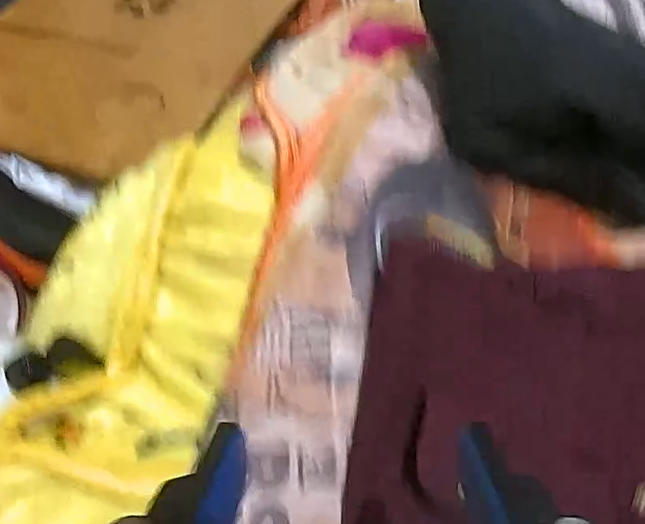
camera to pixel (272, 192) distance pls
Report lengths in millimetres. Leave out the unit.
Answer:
254
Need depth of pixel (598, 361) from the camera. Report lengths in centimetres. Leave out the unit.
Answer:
20.2
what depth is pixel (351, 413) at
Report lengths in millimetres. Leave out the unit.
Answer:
200
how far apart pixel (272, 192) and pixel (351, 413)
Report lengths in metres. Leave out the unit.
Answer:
0.119
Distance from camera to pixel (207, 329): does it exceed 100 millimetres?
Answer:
Yes.
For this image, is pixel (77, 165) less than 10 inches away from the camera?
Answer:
No.
